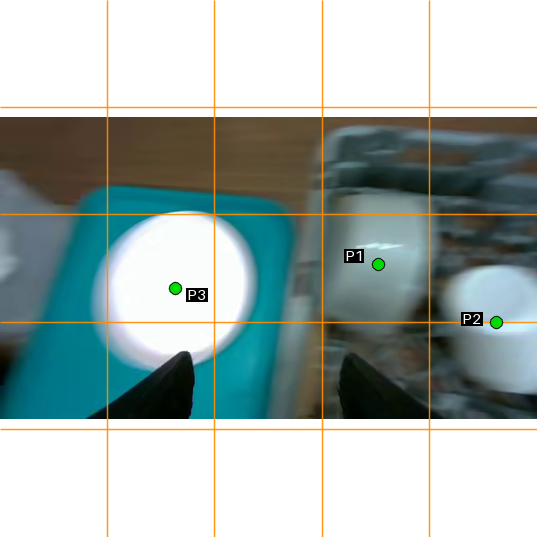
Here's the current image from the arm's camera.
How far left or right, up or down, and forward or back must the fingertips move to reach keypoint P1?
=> Using the gripper's own axes, the move from the fingertips to keypoint P1 is 71 millimetres to the right, 2 millimetres up and 85 millimetres forward.
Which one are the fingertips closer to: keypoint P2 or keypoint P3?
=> Between keypoint P2 and keypoint P3, my fingertips are closest to keypoint P2.
